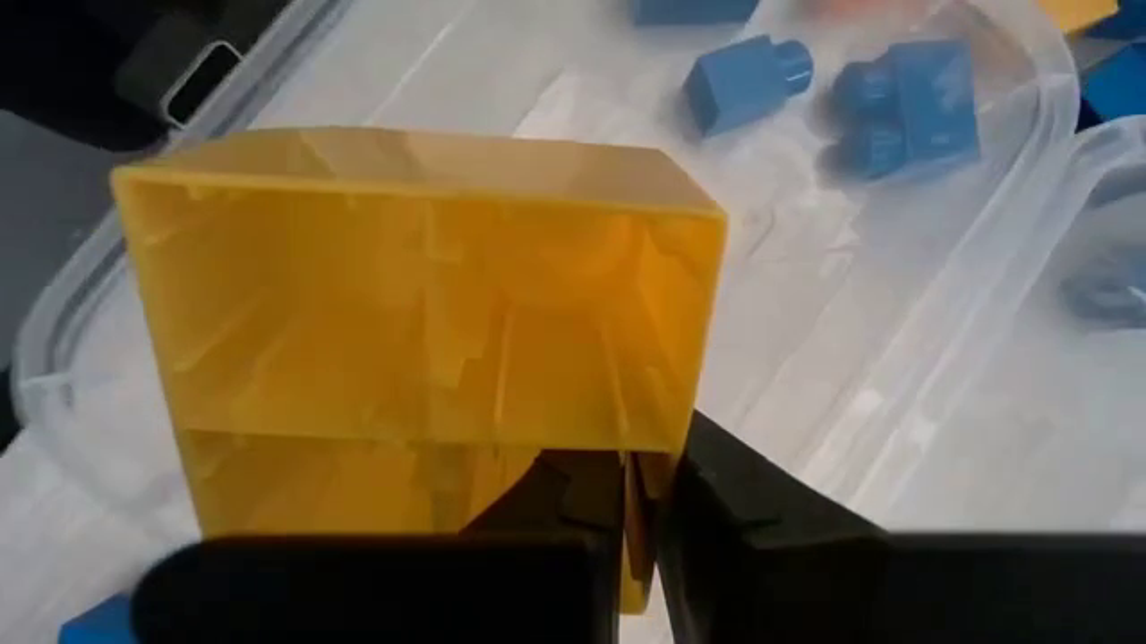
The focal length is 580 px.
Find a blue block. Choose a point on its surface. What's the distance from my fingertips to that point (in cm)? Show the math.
Where the fingertips would meet: at (629, 421), depth: about 10.9 cm
Blue block: at (745, 77), depth: about 28.5 cm
Forward = object depth - fingertip depth = 28.5 - 10.9 = 17.6 cm
Right of the fingertips: about 7.4 cm
Down from the fingertips: about -13.9 cm
Distance = sqrt(forward^2 + right^2 + down^2) = sqrt(17.6^2 + 7.4^2 + (-13.9)^2) = 23.6 cm
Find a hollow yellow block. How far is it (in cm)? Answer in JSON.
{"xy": [427, 294], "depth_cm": 7.2}
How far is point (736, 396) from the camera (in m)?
0.31
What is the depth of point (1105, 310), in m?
0.31
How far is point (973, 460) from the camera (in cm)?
31.3
